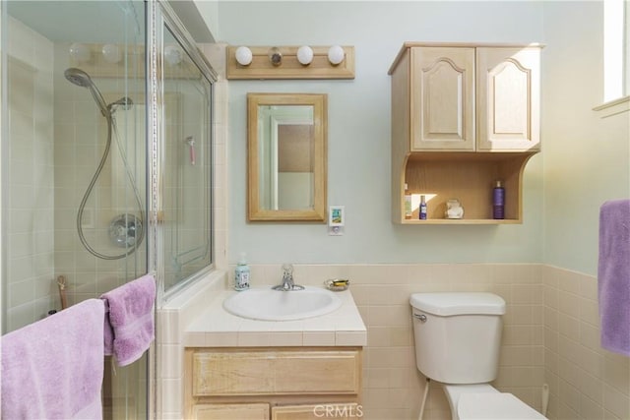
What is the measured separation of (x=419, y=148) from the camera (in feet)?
4.90

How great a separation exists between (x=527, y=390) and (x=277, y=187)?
178cm

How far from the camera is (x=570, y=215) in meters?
1.61

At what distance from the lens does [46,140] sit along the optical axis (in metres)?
0.94

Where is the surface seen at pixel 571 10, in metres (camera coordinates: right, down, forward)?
(1.27, -0.99, 1.61)

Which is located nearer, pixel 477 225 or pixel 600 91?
pixel 600 91

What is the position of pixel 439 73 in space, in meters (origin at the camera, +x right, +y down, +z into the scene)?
(0.57, -0.63, 1.48)

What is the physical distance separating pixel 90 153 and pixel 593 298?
2.09m

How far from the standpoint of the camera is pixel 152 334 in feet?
3.37

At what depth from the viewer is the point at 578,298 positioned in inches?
61.4

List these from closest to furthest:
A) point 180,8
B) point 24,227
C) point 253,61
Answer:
point 24,227, point 180,8, point 253,61

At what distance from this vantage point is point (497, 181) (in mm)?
1738

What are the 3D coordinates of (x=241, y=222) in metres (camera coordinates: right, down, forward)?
(-0.40, 0.07, 1.79)

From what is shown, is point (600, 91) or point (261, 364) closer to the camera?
point (261, 364)

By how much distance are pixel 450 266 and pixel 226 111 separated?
149cm

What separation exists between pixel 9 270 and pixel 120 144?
1.50 feet

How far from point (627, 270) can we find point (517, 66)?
0.95 m

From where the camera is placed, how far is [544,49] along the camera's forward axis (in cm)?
177

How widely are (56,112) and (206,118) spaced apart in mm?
776

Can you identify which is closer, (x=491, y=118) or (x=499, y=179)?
(x=491, y=118)

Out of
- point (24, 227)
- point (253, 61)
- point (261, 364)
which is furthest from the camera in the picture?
point (253, 61)

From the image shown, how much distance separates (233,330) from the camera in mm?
1174

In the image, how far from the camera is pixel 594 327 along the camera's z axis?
1470 millimetres
